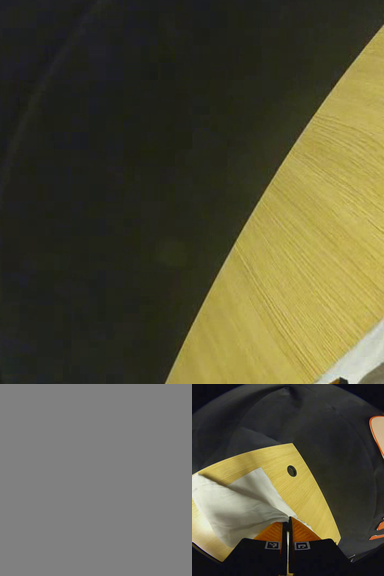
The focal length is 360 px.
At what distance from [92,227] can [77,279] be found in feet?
0.272

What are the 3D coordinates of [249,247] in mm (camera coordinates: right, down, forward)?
(73, 80, 439)

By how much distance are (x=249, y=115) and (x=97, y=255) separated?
26.0 centimetres

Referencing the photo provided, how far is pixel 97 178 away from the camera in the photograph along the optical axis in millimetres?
376

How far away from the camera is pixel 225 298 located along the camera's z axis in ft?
1.482

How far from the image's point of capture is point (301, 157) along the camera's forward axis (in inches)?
16.18

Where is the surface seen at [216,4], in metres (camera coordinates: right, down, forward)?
(-0.001, -0.216, 0.315)

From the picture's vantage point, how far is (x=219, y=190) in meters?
0.434

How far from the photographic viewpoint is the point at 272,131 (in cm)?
41.9

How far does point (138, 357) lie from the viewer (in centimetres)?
52.0

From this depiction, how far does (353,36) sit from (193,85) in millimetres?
223

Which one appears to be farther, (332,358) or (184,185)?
(184,185)

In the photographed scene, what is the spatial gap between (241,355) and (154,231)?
0.654ft

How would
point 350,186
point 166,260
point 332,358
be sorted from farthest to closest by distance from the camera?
point 166,260 > point 350,186 > point 332,358

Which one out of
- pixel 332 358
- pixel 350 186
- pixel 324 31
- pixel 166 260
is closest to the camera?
pixel 332 358

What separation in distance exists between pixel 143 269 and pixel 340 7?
45.0 cm

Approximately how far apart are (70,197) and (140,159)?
9.0 cm

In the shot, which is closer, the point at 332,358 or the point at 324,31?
the point at 332,358

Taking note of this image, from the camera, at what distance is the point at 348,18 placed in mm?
364

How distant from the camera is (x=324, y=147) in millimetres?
376

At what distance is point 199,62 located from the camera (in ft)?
1.142

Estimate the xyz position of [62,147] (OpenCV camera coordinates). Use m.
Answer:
(-0.141, -0.053, 0.344)

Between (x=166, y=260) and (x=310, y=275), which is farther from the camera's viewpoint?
(x=166, y=260)
